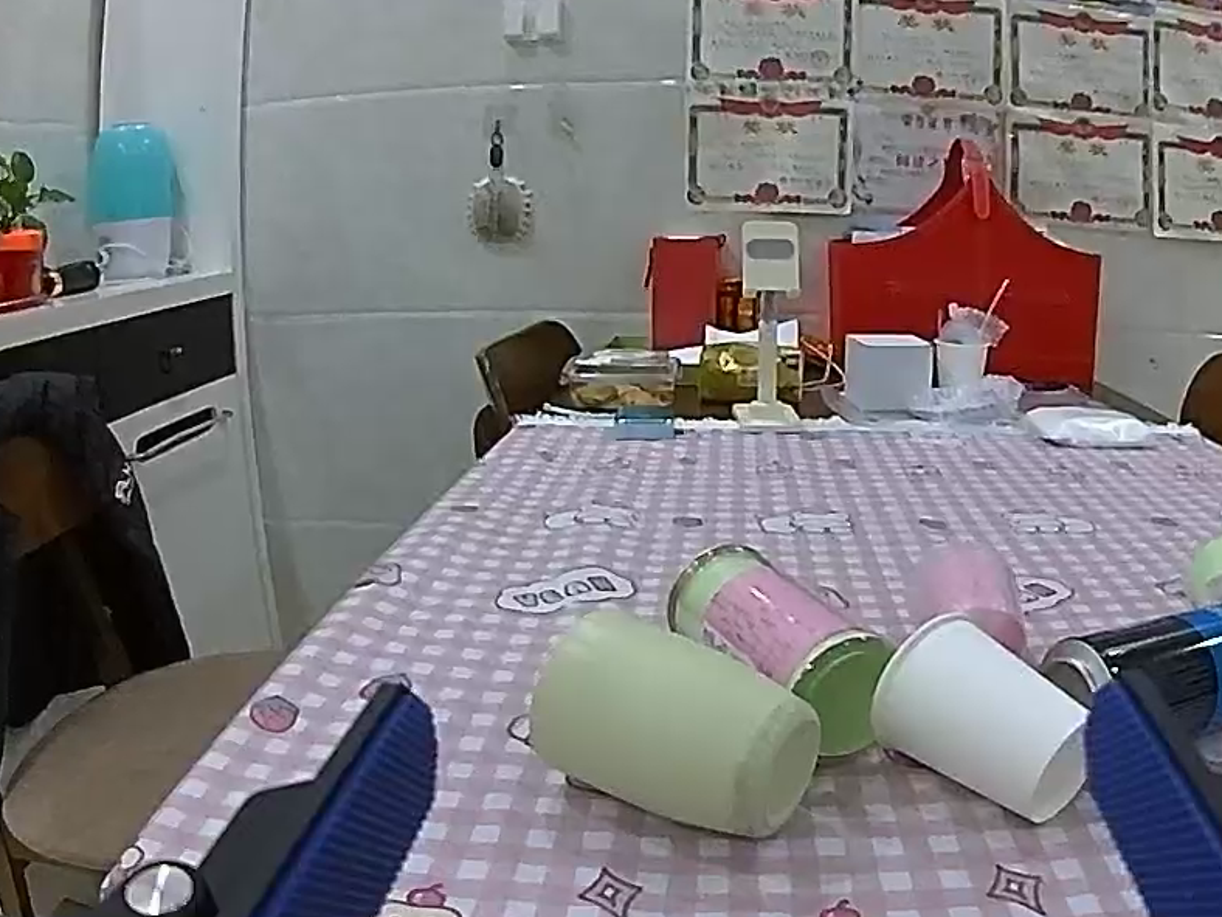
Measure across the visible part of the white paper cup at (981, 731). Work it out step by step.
Actual size ≈ 6.1 cm
Edge pixels: (956, 781), (1020, 658)
Size in pixels = √((1020 - 956)² + (781 - 658)²) = 139 px
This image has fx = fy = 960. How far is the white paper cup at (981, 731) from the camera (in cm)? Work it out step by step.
Depth = focal length · actual size / size in pixels = 960 · 6.1 / 139 = 42.1 cm
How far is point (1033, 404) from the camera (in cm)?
126.0
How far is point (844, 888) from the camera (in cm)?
34.5
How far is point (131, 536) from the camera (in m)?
1.004
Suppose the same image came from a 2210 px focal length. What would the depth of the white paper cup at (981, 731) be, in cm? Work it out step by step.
Depth = focal length · actual size / size in pixels = 2210 · 6.1 / 139 = 97.0 cm
